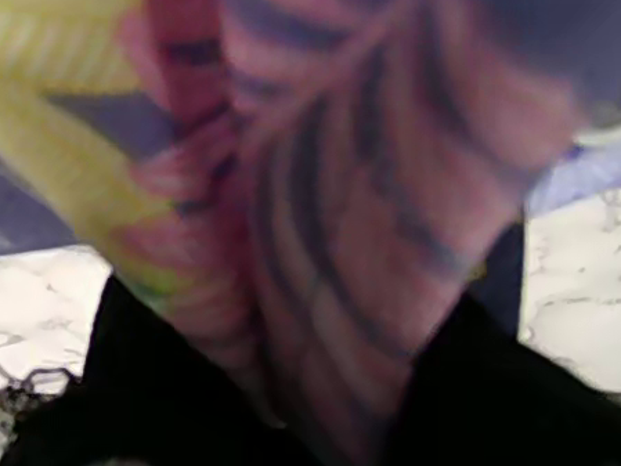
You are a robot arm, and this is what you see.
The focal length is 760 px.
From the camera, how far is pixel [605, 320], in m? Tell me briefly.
Looking through the camera, pixel [605, 320] is about 0.473m away.
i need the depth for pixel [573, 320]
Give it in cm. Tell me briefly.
In camera coordinates, pixel [573, 320] has a depth of 46.9cm.
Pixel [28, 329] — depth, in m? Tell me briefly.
In this image, the depth of pixel [28, 329] is roughly 0.411m.
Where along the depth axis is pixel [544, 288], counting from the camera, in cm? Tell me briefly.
Pixel [544, 288] has a depth from the camera of 42.9cm.
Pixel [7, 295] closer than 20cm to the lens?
no
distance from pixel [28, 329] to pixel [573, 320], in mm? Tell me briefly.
Pixel [28, 329] and pixel [573, 320] are 307mm apart.
